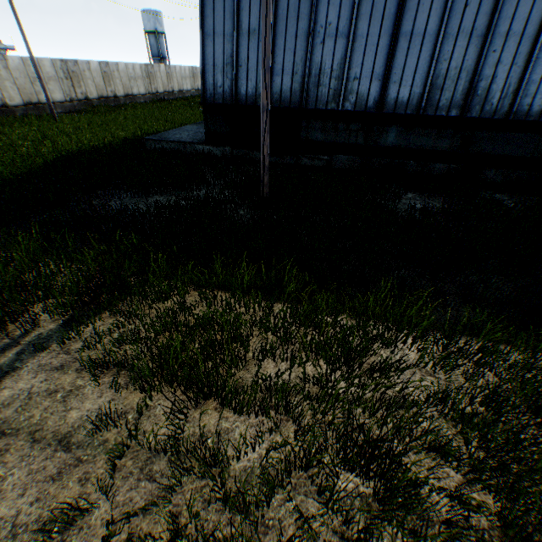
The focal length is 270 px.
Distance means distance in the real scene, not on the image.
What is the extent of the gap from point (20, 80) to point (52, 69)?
10.2ft

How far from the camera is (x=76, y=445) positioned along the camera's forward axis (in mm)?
2932

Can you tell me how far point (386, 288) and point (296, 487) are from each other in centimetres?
338

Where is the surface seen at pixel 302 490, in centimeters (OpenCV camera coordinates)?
(31, 216, 266)

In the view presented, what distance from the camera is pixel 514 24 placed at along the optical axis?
8.56 meters

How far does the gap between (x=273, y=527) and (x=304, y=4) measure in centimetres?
1378

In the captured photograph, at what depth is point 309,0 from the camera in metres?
9.52

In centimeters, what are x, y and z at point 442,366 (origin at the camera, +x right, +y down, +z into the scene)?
(240, 133, 379)

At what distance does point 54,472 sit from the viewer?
2.72 meters

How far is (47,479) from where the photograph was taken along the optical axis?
2.68 m

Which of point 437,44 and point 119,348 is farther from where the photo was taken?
point 437,44

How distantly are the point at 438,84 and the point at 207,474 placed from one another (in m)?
12.8

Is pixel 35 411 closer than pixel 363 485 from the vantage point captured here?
No

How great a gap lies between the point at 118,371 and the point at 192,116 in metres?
23.0

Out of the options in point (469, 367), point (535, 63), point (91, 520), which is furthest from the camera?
point (535, 63)

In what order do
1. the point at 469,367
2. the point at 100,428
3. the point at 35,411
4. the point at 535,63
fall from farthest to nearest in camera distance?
the point at 535,63 > the point at 469,367 > the point at 35,411 > the point at 100,428

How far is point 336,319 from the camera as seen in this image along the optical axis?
13.7 ft

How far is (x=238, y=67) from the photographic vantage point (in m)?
10.8

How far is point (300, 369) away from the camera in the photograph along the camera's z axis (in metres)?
3.75

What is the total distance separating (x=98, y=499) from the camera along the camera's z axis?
8.43 ft

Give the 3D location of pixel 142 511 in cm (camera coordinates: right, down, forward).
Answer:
(-119, 222, 251)

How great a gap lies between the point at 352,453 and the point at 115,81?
118ft

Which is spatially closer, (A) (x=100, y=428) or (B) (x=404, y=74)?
(A) (x=100, y=428)
